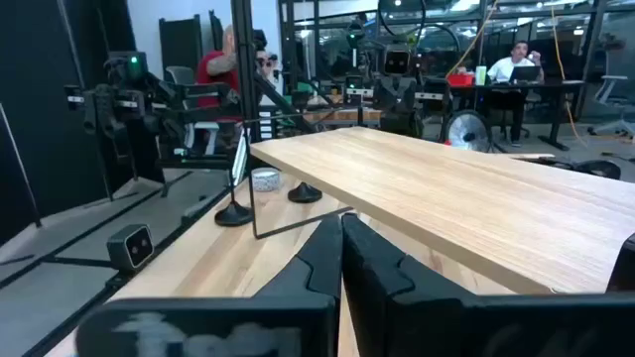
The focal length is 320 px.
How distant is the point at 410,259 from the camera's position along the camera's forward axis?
7.4cm

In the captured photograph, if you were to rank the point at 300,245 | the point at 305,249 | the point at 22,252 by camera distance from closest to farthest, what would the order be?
1. the point at 305,249
2. the point at 300,245
3. the point at 22,252

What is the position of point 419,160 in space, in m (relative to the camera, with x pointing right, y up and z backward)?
(0.111, 0.019, -0.348)

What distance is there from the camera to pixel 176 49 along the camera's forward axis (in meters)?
3.239

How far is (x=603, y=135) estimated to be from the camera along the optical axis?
354.0cm

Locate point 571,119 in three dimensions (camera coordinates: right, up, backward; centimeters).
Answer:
(280.1, 63.8, -352.1)

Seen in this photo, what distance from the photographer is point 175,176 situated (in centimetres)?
340.2

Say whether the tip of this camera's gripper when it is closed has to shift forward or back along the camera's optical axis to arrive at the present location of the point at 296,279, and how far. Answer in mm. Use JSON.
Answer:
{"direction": "back", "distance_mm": 45}

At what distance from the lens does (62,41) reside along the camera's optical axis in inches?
96.32

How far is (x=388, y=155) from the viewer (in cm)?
37.0

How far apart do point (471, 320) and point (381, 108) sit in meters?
0.564

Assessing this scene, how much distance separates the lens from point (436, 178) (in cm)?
28.9

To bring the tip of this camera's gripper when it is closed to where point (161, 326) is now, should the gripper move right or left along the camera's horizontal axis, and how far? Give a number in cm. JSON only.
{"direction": "left", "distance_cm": 2.7}

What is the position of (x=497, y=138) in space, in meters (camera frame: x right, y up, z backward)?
(2.013, 0.436, -3.573)

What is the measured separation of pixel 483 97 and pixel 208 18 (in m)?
3.012

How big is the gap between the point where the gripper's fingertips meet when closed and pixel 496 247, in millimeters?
118

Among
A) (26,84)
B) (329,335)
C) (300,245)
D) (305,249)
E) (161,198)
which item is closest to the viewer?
(329,335)

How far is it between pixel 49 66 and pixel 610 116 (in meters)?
5.318

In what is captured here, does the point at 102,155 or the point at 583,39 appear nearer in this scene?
the point at 102,155

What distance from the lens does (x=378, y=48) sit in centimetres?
63.2

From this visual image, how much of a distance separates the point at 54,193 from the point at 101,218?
0.418 metres

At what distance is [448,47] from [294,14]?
5.809 ft

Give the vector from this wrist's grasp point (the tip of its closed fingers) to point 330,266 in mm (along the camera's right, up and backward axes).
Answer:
(-7, -1, 39)

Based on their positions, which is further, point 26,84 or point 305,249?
point 26,84

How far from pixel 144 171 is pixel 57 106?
3.093 ft

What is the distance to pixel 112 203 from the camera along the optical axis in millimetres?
2765
